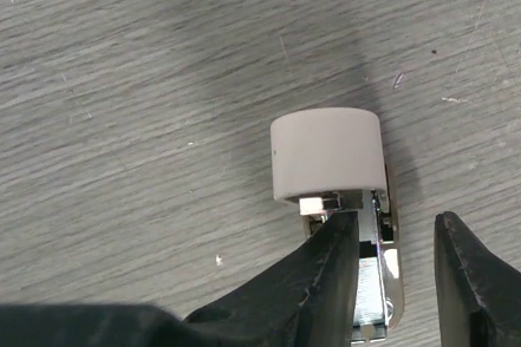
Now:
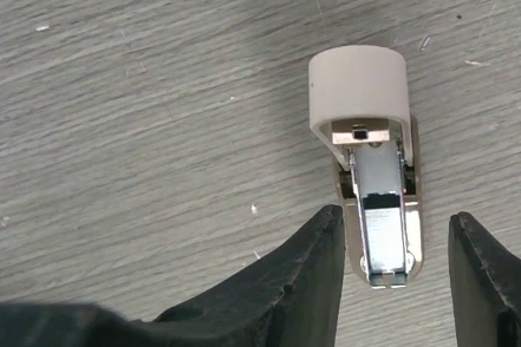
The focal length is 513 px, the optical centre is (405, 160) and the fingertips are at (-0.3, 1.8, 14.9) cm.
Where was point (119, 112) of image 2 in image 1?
[63, 163]
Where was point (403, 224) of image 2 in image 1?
[381, 275]
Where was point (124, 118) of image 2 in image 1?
[69, 169]
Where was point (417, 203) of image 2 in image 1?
[396, 249]
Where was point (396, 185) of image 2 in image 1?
[372, 237]
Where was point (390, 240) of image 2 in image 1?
[368, 292]
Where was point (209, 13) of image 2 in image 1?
[161, 54]
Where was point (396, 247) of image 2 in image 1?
[375, 298]
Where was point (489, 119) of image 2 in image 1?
[469, 158]
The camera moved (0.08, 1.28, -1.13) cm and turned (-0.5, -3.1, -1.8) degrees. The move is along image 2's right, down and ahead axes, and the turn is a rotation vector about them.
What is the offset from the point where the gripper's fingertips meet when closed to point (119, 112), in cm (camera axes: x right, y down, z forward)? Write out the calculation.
Match in image 1: (63, 163)
Lens distortion: small
Corrected for the turn = (63, 163) rotated by (0.5, 3.1, 1.8) degrees = (102, 149)
Disparity in y = 149 - 112 = 37 px
Pixels from centre = 149 - 160 = -11 px
Depth = (focal length * move down - pixels from centre * move ahead) / disparity = (513 * 1.28 - (-11) * (-1.13)) / 37 = (656.64 - 12.43) / 37 = 644.21 / 37 = 17.4 cm
Right of the camera = (x - centre x) * depth / focal length = (119 - 405) * 17.4 / 513 = -9.7 cm
Down from the camera = (y - centre y) * depth / focal length = (112 - 160) * 17.4 / 513 = -1.6 cm
From the fingertips = (right, down, depth) - fingertips = (-9.7, -1.6, 17.4) - (-0.3, 1.8, 14.9) = (-9.4, -3.4, 2.5) cm
Is that point where the fingertips would close? no
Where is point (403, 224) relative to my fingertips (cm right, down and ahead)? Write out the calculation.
Match in image 1: (381, 275)
Lens distortion: small
Corrected for the turn = (381, 275) rotated by (0.5, 3.1, 1.8) degrees = (405, 270)
Disparity in y = 270 - 224 = 46 px
Pixels from centre = 270 - 160 = 110 px
Depth = (focal length * move down - pixels from centre * move ahead) / disparity = (513 * 1.28 - 110 * (-1.13)) / 46 = (656.64 - (-124.3)) / 46 = 780.94 / 46 = 17.0 cm
Right of the camera = (x - centre x) * depth / focal length = (403 - 405) * 17.0 / 513 = -0.1 cm
Down from the camera = (y - centre y) * depth / focal length = (224 - 160) * 17.0 / 513 = 2.1 cm
From the fingertips = (right, down, depth) - fingertips = (-0.1, 2.1, 17.0) - (-0.3, 1.8, 14.9) = (0.2, 0.3, 2.1) cm
Is that point where the fingertips would close? maybe
